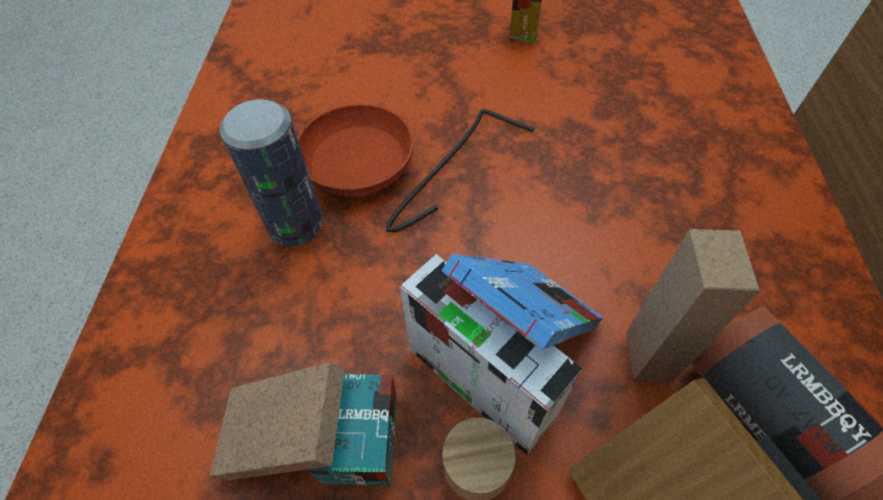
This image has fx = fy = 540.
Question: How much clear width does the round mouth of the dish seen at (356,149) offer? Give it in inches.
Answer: 4.5

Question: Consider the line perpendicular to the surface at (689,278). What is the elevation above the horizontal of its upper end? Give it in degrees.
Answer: 0

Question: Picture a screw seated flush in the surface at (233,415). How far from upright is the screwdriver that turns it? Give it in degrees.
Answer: 32

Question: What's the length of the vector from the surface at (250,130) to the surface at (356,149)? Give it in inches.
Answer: 6.9

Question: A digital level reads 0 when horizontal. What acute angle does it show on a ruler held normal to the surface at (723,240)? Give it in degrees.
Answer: 90

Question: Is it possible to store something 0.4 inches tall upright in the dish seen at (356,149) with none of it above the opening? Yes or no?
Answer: yes

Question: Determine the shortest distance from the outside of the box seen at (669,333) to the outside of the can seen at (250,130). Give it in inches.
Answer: 11.3

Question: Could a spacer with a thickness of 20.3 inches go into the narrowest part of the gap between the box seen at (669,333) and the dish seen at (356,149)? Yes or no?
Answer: no

